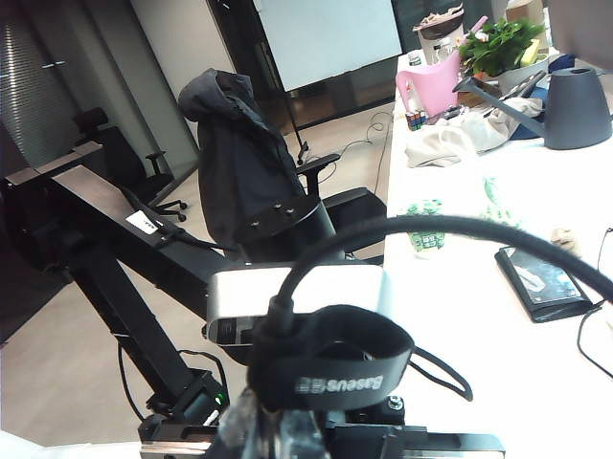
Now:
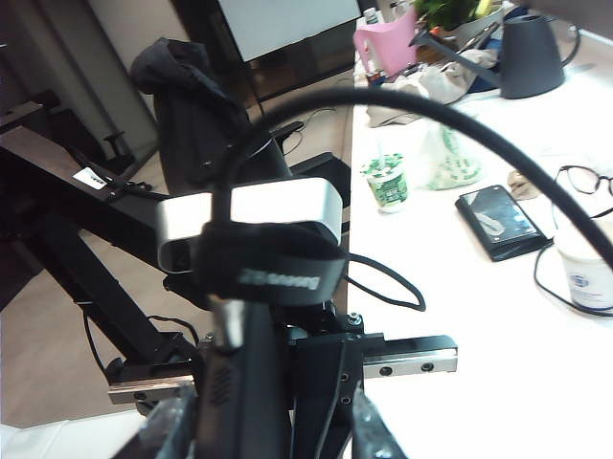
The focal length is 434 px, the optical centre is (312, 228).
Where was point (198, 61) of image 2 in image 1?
[243, 93]
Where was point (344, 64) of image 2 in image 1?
[382, 98]
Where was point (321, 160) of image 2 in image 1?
[355, 194]
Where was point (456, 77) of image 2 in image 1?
[498, 124]
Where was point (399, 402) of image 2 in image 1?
out of view
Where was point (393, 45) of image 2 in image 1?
[435, 86]
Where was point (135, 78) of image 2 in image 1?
[183, 107]
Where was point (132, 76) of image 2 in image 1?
[180, 104]
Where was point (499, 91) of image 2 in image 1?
[542, 140]
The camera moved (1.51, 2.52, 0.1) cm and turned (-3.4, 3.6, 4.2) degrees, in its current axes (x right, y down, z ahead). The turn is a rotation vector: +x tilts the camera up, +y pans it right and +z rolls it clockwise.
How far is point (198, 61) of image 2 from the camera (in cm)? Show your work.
In image 1: (243, 93)
Lens distortion: small
Corrected for the turn = (243, 93) rotated by (3.4, -3.6, -4.2) degrees = (202, 69)
Disparity in y = 69 - 61 = 8 px, too small to triangulate
Estimated depth ≈ 157.9 cm
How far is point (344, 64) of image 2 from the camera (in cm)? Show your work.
In image 1: (382, 98)
Lens distortion: small
Corrected for the turn = (382, 98) rotated by (3.4, -3.6, -4.2) degrees = (345, 67)
Disparity in y = 67 - 64 = 3 px, too small to triangulate
Estimated depth ≈ 483.1 cm
